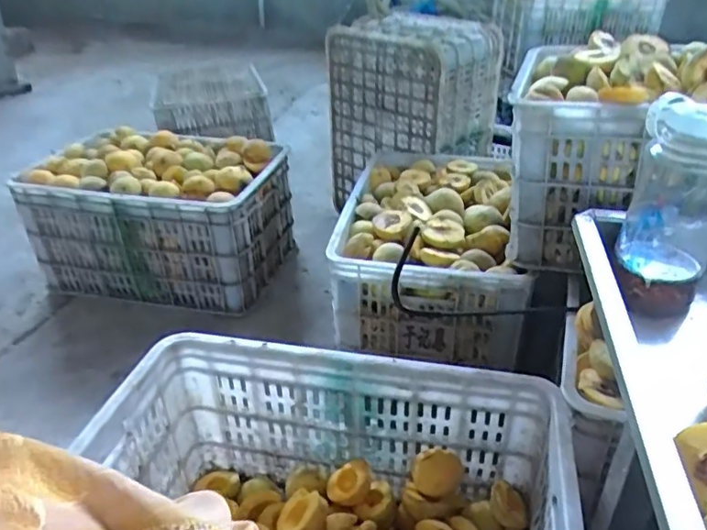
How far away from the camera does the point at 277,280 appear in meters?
1.382

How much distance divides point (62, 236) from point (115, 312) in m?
0.210

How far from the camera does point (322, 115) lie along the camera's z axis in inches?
113.32

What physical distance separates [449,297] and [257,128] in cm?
116.8

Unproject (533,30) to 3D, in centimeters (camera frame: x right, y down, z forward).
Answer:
(62.8, -81.8, 194.0)

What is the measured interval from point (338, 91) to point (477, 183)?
0.523m

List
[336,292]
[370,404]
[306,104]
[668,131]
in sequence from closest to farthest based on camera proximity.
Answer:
[668,131] → [370,404] → [336,292] → [306,104]

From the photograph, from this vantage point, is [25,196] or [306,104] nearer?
[25,196]

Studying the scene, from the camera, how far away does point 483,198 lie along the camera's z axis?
3.838 feet

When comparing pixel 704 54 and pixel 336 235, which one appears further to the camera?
pixel 336 235

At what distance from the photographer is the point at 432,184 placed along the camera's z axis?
1.267m

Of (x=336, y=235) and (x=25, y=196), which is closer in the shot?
(x=336, y=235)

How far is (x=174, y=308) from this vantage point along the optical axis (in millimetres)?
1336

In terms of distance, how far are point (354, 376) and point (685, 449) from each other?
16.37 inches

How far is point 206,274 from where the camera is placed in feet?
4.119

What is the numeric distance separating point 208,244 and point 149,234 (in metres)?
0.146

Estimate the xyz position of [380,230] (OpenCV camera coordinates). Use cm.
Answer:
(5.1, -6.4, 106.1)

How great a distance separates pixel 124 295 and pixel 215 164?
14.55 inches

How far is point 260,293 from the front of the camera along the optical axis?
1.368 meters

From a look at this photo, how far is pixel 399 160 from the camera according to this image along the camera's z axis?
1.416m

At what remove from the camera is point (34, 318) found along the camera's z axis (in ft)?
4.373

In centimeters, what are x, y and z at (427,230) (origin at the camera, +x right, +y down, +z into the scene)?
(13.6, -6.3, 102.8)

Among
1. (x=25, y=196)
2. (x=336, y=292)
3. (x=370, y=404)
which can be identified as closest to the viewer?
(x=370, y=404)
